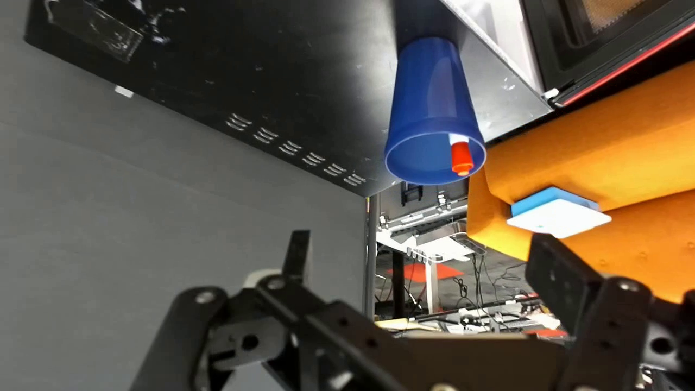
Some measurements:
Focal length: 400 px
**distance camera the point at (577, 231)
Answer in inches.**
about 85.2in

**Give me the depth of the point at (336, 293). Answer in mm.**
about 769mm

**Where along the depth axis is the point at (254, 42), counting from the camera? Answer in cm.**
about 39.7cm

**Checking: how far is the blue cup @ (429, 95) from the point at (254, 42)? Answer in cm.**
about 18.6cm

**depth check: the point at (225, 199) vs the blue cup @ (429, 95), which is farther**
the point at (225, 199)

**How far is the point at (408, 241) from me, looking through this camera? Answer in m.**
about 3.118m

